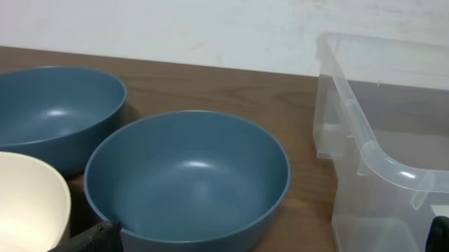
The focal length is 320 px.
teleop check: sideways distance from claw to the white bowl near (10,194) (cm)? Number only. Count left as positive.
21.1
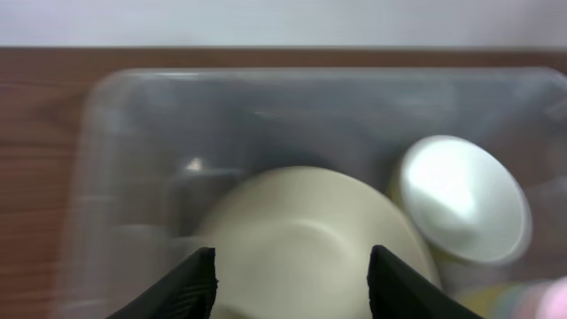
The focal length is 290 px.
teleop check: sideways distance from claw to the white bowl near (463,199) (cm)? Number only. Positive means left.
-16.6
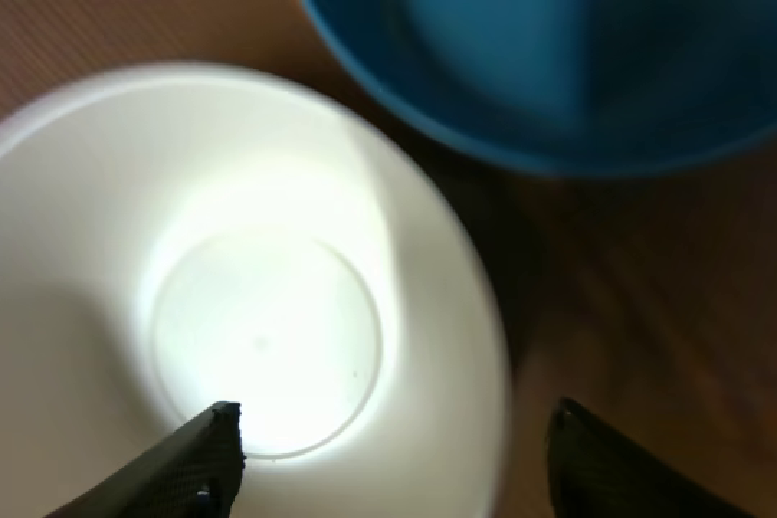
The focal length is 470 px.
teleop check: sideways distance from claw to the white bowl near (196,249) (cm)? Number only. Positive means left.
7.3
